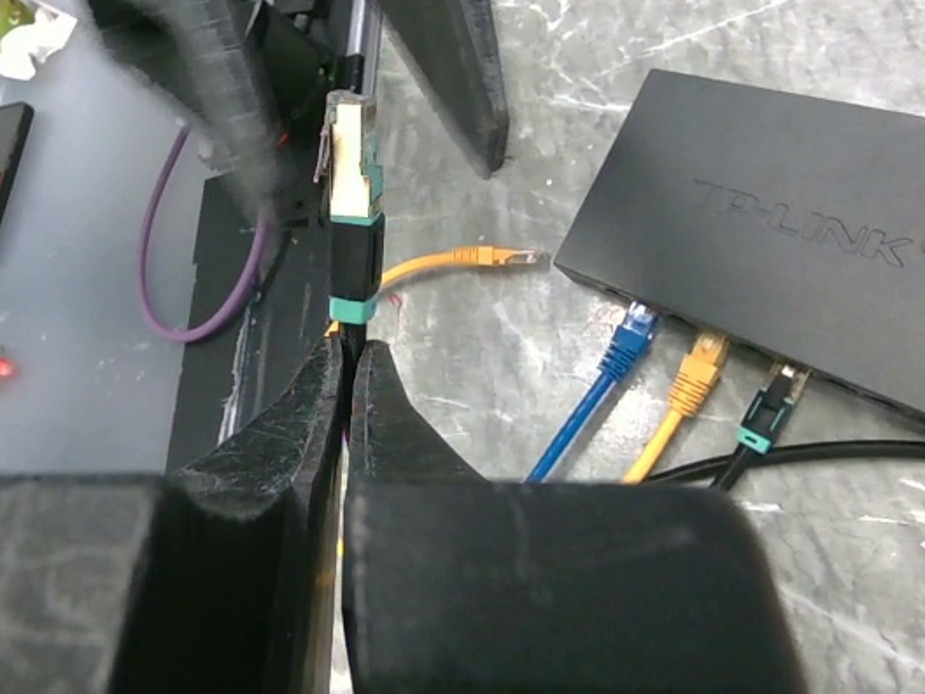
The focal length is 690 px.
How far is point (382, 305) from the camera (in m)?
0.384
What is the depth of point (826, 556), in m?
0.242
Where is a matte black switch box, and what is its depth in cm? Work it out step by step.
Pixel: (755, 212)
Opposite edges: (738, 338), (832, 102)
Size in the image = √((832 − 738)² + (338 − 102)²) = 254 px
Actual size ≈ 9.8 cm
Depth = focal length × actual size / size in the image = 690 × 9.8 / 254 = 26.6 cm
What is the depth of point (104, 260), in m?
0.549
